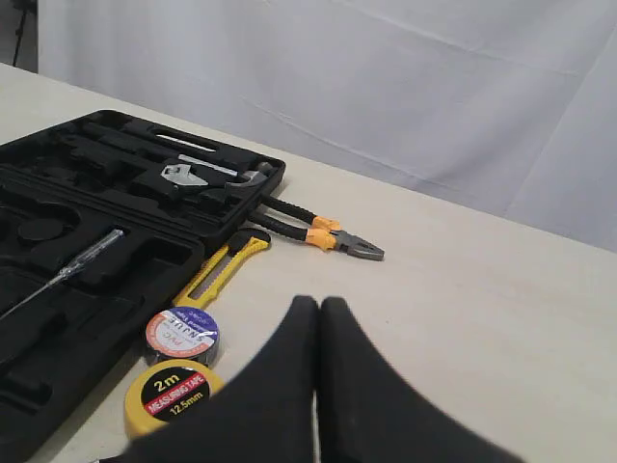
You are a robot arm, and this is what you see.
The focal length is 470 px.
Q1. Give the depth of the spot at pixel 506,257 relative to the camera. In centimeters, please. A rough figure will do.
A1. around 57 centimeters

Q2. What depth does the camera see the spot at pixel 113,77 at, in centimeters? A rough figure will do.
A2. around 107 centimeters

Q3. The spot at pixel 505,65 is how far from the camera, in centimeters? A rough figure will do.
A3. around 90 centimeters

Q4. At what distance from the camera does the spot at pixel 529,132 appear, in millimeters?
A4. around 922 millimeters

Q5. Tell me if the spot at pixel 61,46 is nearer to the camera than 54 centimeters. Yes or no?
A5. no

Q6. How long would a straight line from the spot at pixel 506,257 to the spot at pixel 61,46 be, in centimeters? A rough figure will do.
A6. around 100 centimeters

